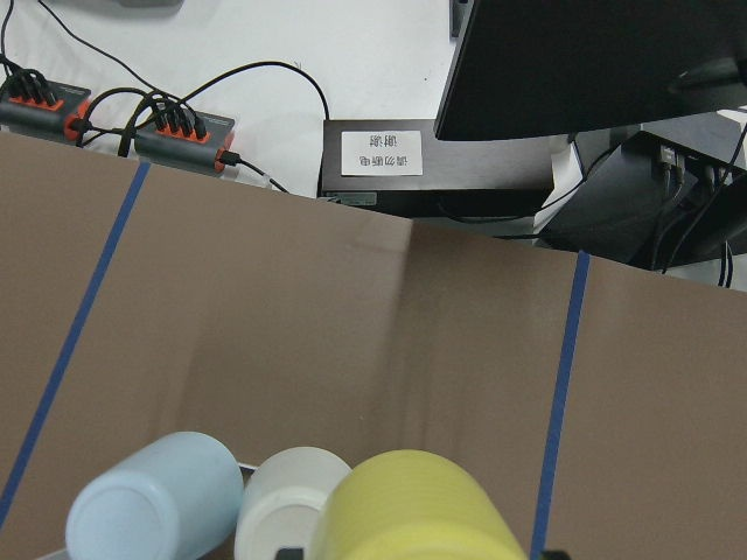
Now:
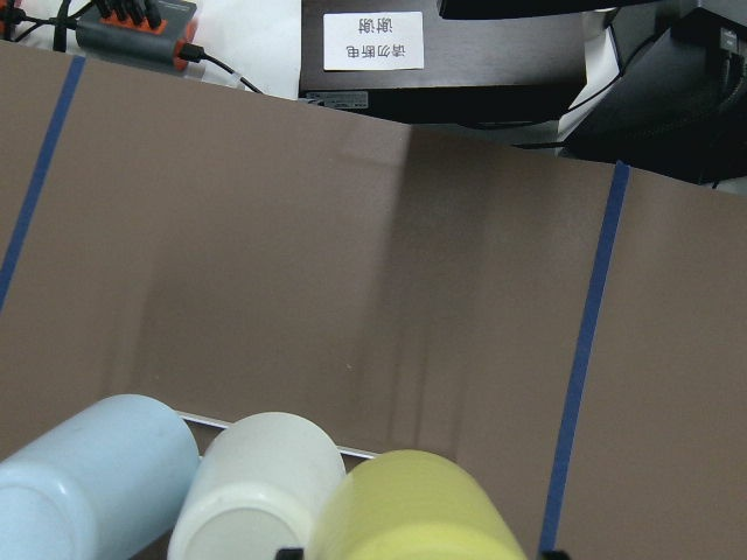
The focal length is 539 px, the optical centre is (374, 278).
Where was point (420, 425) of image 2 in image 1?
hidden
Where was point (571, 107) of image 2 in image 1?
[543, 206]
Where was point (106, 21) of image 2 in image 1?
[160, 132]
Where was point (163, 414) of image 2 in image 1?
[217, 446]
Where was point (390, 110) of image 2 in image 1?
[394, 206]
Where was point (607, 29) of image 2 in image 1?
[571, 144]
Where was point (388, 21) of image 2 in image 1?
[393, 138]
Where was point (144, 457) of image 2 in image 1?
[207, 477]
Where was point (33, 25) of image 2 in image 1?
[97, 133]
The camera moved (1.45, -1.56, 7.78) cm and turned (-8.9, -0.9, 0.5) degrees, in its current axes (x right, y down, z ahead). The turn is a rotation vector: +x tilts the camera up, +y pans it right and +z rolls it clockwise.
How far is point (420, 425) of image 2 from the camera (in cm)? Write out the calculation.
In image 1: hidden, so can't triangulate
Depth by eye ≈ 35.8 cm
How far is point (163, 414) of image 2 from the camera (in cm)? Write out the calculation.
In image 1: (217, 446)
Lens distortion: small
With the camera's turn undone = (217, 446) rotated by (8.9, 0.9, -0.5) degrees = (233, 358)
Disparity in x = 233 − 163 = 70 px
Pixels from centre = 233 − 374 = -141 px
Depth = (focal length × move right − pixels from centre × move ahead) / disparity = (539 × 1.45 − (-141) × 7.78) / 70 = (781.55 − (-1096.98)) / 70 = 1878.53 / 70 = 26.8 cm
